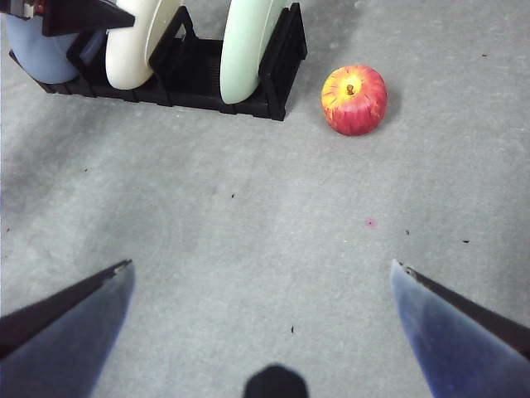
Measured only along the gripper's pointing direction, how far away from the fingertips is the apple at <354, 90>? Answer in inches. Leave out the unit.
11.5
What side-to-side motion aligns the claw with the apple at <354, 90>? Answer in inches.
right 3.4
